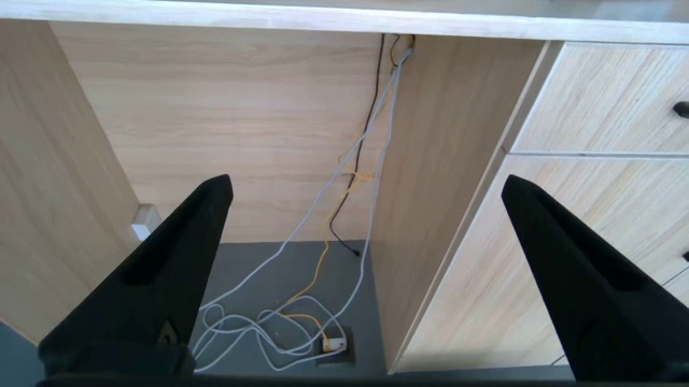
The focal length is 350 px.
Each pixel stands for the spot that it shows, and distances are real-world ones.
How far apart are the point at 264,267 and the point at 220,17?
1047 millimetres

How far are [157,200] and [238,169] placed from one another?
299 mm

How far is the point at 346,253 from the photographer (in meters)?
1.279

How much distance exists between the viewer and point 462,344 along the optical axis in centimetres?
82.1

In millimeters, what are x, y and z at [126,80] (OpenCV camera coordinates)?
(-514, -292, 843)

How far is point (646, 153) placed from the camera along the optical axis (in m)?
0.414

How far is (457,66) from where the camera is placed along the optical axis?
0.545 metres

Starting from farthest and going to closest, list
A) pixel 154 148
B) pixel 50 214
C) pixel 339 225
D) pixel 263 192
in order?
pixel 339 225 → pixel 263 192 → pixel 154 148 → pixel 50 214

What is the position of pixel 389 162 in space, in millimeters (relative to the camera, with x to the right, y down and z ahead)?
(119, -111, 987)

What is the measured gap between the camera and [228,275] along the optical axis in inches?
47.99

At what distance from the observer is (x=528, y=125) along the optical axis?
1.245ft

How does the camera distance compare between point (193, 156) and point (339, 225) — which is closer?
point (193, 156)

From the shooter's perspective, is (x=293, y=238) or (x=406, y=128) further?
(x=293, y=238)

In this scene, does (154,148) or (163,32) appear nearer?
(163,32)

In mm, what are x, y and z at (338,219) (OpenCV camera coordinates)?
(-24, 55, 1233)

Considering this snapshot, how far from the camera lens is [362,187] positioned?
112.6cm

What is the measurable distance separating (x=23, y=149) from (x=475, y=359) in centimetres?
107.2

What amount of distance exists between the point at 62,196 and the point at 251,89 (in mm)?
477

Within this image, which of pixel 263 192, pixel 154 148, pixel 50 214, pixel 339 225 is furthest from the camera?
pixel 339 225

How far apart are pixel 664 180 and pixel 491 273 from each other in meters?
0.259

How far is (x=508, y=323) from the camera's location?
0.742m

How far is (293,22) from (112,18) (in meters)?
0.136

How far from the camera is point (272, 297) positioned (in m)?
1.175
